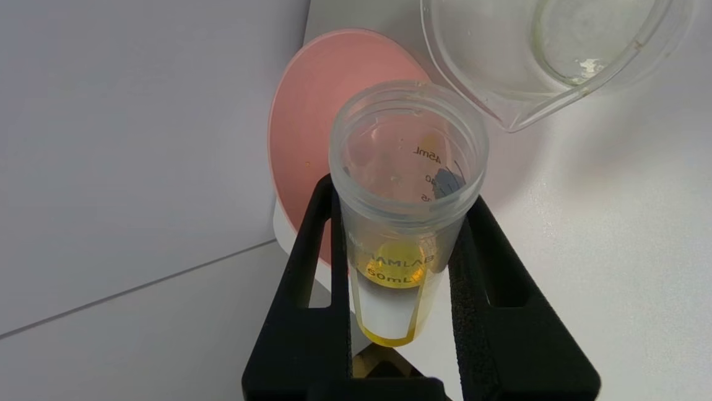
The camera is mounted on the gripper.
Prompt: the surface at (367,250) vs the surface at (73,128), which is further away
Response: The surface at (73,128) is the more distant one.

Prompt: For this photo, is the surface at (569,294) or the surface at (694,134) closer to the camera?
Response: The surface at (694,134), it seems.

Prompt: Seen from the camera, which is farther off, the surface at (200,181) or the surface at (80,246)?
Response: The surface at (200,181), by depth.

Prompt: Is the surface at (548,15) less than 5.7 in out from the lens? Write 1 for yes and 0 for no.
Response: 0

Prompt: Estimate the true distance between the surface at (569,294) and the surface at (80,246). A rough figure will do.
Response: Close to 13 in.

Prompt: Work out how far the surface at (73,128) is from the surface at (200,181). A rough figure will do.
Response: Just about 4 in.

